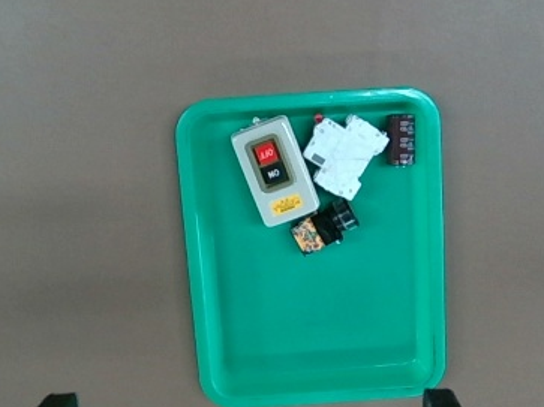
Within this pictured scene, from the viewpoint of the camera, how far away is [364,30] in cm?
58.3

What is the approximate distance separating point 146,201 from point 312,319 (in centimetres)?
22.2

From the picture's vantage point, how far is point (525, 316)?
2.103ft

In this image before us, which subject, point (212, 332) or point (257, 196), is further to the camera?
point (212, 332)

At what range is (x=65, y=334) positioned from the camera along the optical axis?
25.76 inches

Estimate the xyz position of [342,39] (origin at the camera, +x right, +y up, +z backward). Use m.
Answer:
(0.072, 0.168, -0.585)

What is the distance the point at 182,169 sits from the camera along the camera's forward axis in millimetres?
592

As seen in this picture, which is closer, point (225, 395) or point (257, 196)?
point (257, 196)

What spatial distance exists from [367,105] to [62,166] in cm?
32.5

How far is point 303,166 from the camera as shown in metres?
0.567

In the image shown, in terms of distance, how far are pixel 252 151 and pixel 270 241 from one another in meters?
0.113

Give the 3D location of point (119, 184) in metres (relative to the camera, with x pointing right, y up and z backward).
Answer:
(-0.161, 0.020, -0.619)

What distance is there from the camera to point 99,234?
63.0cm

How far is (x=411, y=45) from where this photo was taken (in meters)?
0.585

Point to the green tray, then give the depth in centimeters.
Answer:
[318, 340], 64.9 centimeters

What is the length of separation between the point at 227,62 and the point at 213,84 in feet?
0.088

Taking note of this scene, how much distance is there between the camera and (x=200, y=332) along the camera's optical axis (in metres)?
0.623

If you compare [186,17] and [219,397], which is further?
[219,397]
